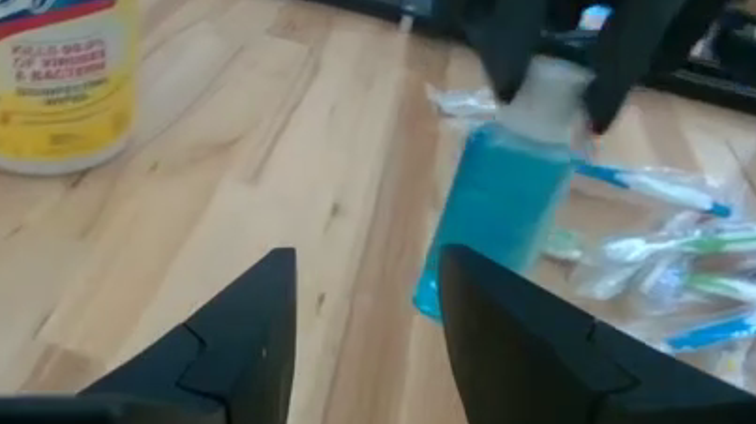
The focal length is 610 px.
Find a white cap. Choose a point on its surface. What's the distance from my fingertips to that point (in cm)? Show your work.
Where the fingertips would meet: at (375, 269), depth ≈ 11.0 cm
White cap: at (543, 113), depth ≈ 17.3 cm
Ahead = object depth - fingertip depth = 17.3 - 11.0 = 6.3 cm
Right of the fingertips ≈ 5.4 cm
Down from the fingertips ≈ -3.3 cm
Total distance = √(ahead² + right² + down²) = √(6.3² + 5.4² + (-3.3)²) = 8.9 cm
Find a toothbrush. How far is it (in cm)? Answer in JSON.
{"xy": [629, 179], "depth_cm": 41.8}
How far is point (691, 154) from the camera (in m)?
0.519
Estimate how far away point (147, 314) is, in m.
0.298
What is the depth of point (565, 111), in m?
0.171
